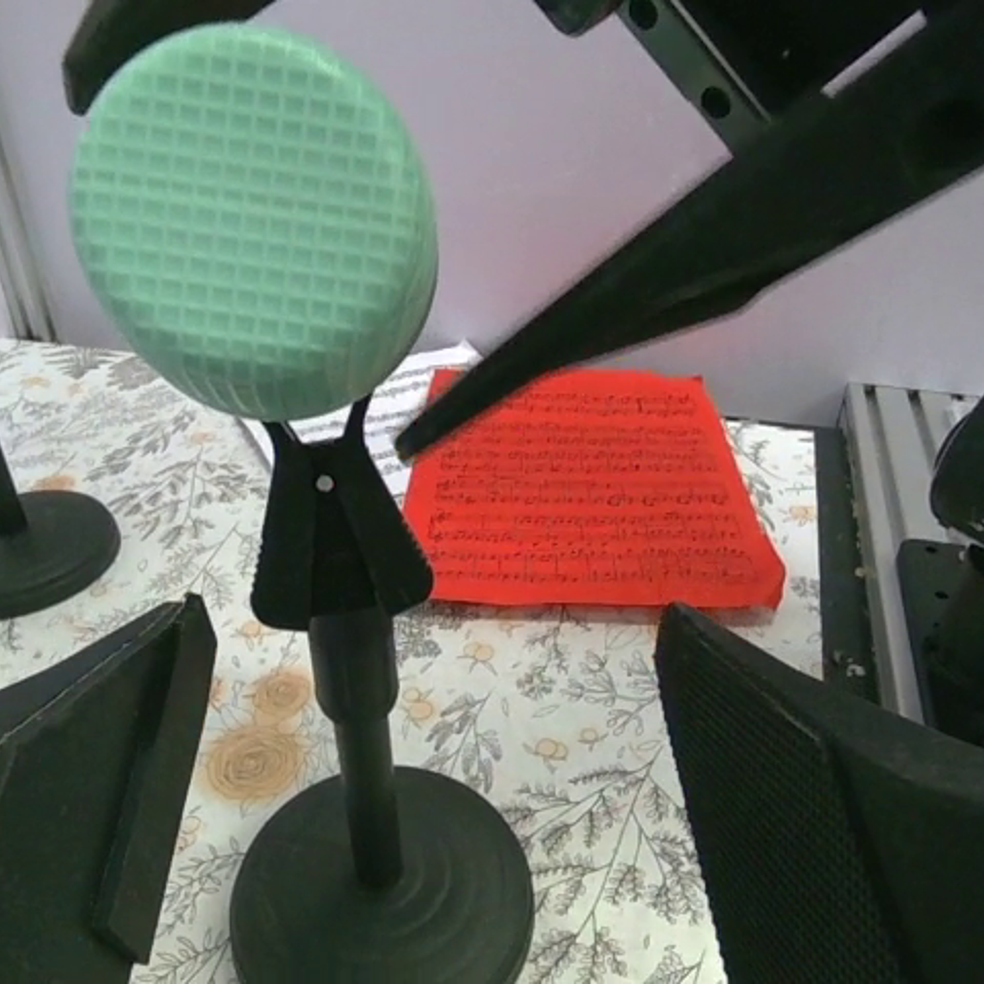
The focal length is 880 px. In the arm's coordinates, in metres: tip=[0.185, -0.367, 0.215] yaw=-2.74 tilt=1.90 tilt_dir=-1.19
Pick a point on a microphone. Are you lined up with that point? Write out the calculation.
Microphone: pixel (251, 183)
Going straight down, the gripper lands: below the image
Error right in the image: about -0.014 m
Error up in the image: about -0.027 m, after correcting for the viewing angle (in raw pixels, the point is above the landing spot)
Image right, in the arm's axes = (cos(yaw), sin(yaw)) = (cos(-2.74), sin(-2.74)) = (-0.920, -0.391)
Image up, in the arm's axes = (-sin(yaw), cos(yaw)) = (0.391, -0.920)
Move = error right * image right + error up * image up = -0.014 * (-0.920, -0.391) + (-0.027) * (0.391, -0.920) = (0.002, 0.030) m
Goal = tip + move = (0.185, -0.367) + (0.002, 0.030) = (0.187, -0.337) m
Length of the move = sqrt(0.002^2 + 0.030^2) = 0.030 m
Lined up (within 0.02 m)? 0.030 >= 0.02, so no
